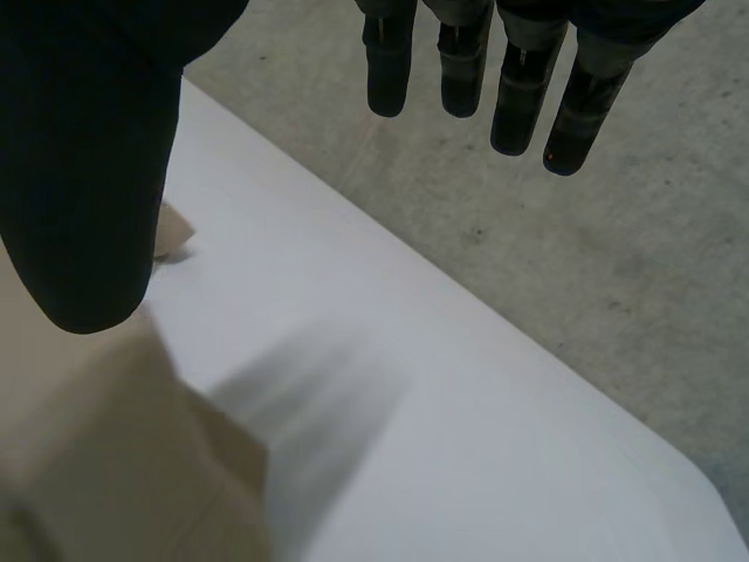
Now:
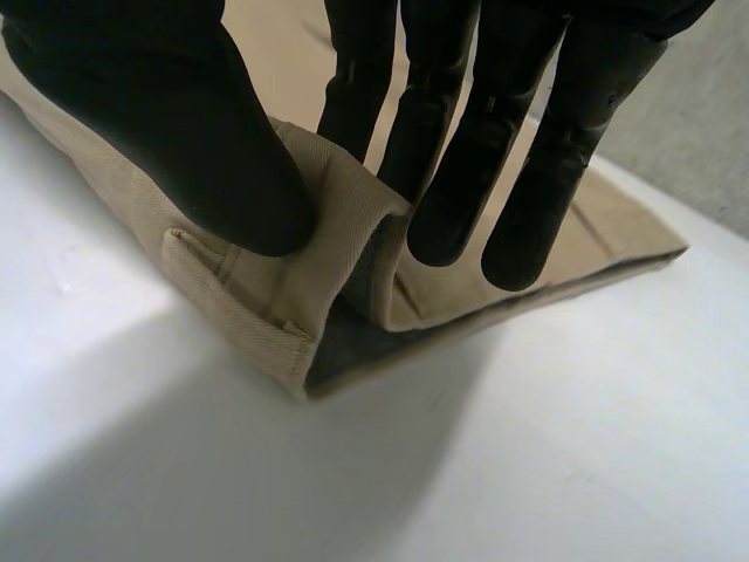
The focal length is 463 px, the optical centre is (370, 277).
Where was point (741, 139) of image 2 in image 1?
[572, 291]
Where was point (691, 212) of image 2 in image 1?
[535, 347]
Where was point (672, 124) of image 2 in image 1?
[522, 270]
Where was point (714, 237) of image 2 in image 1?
[550, 375]
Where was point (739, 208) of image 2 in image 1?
[572, 346]
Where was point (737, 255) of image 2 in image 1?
[565, 397]
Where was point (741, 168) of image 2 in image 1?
[573, 313]
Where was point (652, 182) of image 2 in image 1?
[506, 315]
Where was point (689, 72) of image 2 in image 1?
[535, 230]
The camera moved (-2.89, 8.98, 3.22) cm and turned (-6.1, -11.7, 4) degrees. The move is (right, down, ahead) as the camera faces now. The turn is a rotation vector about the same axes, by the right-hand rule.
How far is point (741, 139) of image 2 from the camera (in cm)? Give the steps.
In image 1: (572, 291)
Lens distortion: small
With the camera's turn undone = (572, 291) rotated by (6.1, 11.7, -4) degrees = (697, 221)
Disparity in y = 221 - 139 = 82 px
Pixels from centre = 221 - 277 = -56 px
Depth = (focal length · move down - pixels from centre · move ahead) / disparity = (463 · 8.98 - (-56) · 3.22) / 82 = (4157.74 - (-180.32)) / 82 = 4338.06 / 82 = 52.9 cm
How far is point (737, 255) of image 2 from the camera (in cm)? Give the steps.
In image 1: (565, 397)
Lens distortion: small
With the camera's turn undone = (565, 397) rotated by (6.1, 11.7, -4) degrees = (690, 338)
Disparity in y = 338 - 255 = 83 px
Pixels from centre = 338 - 277 = 61 px
Depth = (focal length · move down - pixels from centre · move ahead) / disparity = (463 · 8.98 - 61 · 3.22) / 83 = (4157.74 - 196.42) / 83 = 3961.32 / 83 = 47.7 cm
